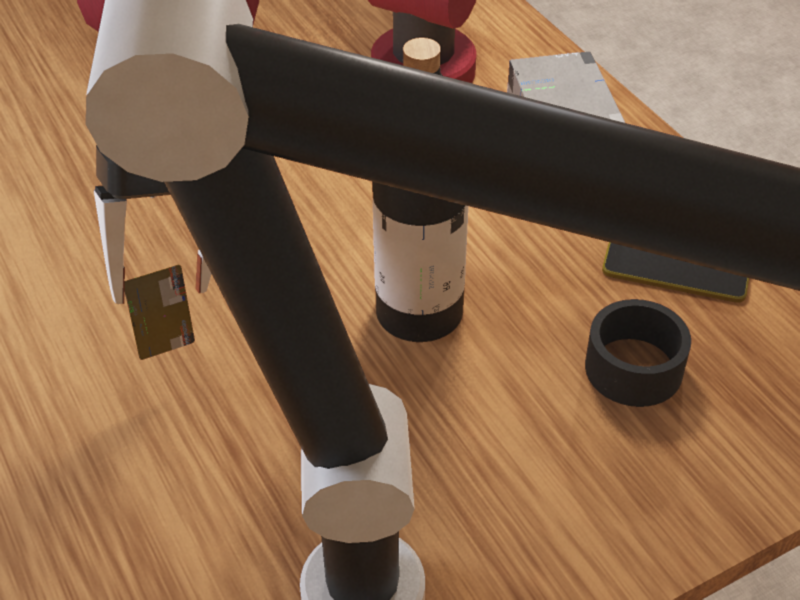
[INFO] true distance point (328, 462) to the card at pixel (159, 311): 35.0 centimeters.
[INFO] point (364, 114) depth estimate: 56.0 centimeters.
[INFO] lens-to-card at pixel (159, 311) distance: 107.6 centimeters.
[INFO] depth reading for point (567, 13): 303.4 centimeters.
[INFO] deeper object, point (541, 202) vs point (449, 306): Point (449, 306).
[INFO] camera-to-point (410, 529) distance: 102.0 centimeters.
